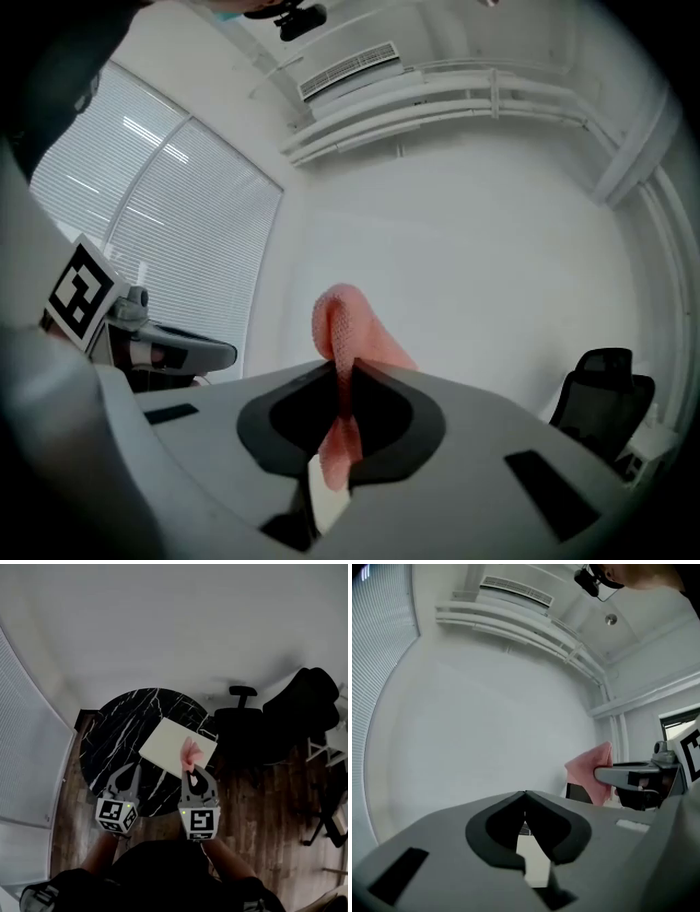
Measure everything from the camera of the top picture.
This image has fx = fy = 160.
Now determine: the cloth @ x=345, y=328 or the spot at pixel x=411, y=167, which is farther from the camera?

That's the spot at pixel x=411, y=167.

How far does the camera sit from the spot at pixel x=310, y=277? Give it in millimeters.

Its depth is about 1377 mm.

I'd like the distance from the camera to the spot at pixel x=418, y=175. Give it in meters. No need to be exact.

Around 1.16 m.

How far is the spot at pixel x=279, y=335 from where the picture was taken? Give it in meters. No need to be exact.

1.37 m or so.

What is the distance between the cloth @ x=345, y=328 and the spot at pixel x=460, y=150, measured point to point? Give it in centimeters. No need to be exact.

Best guess: 173 cm.

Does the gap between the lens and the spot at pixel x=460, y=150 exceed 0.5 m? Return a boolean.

True

